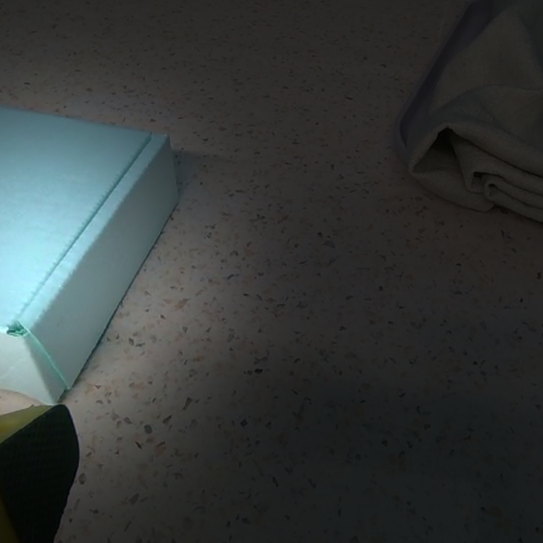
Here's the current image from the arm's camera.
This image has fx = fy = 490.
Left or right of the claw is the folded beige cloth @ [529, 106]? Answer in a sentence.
In the photo, the folded beige cloth @ [529, 106] is found to the right of the gripper.
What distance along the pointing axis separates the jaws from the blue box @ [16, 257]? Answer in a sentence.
The forward offset of the blue box @ [16, 257] from the gripper's fingertips along the tool axis is 7.6 centimetres.
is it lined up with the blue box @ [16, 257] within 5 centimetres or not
no
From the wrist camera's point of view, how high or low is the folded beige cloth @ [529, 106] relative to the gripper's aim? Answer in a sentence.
The TCP, moving up or down in the tool frame to center on the folded beige cloth @ [529, 106], needs to go 3.0 centimetres up.
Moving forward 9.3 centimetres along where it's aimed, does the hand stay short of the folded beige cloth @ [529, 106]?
yes
